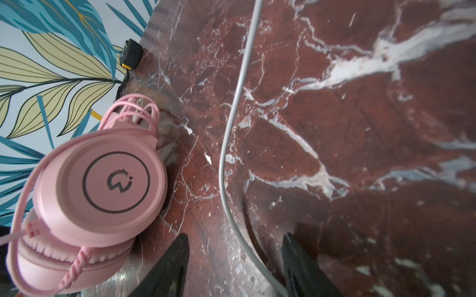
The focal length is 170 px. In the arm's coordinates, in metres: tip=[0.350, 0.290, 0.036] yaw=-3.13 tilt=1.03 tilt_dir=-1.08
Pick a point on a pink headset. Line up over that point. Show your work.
Pink headset: at (98, 181)
Going straight down, the gripper lands at: (254, 237)
Offset right in the picture ≈ -0.112 m
Offset up in the picture ≈ 0.039 m
Picture right, in the arm's axes = (cos(yaw), sin(yaw)) = (cos(-3.13), sin(-3.13)) = (-1.000, -0.012)
Picture up, in the arm's axes = (-sin(yaw), cos(yaw)) = (0.012, -1.000)
Move = offset right × picture right + offset up × picture up = -0.112 × (-1.000, -0.012) + 0.039 × (0.012, -1.000) = (0.112, -0.038) m
Target = tip + move = (0.350, 0.290) + (0.112, -0.038) = (0.462, 0.252) m
Length of the move = √(0.112² + (-0.038)²) = 0.118 m
Lined up already (within 0.02 m)? 0.118 ≥ 0.02, so no
